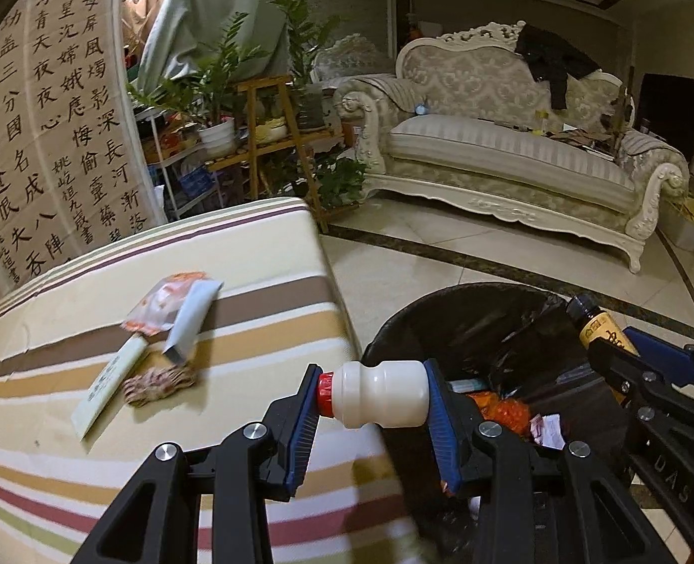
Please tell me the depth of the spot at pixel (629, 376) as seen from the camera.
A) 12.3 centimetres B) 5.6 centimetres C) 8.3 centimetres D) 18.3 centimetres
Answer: C
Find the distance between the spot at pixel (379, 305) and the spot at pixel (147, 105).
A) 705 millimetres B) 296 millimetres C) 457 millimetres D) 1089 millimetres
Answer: D
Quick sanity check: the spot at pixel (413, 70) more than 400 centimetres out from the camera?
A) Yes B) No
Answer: B
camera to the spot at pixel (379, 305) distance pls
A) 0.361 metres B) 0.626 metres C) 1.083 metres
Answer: C
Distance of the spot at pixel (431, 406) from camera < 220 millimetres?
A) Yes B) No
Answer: A
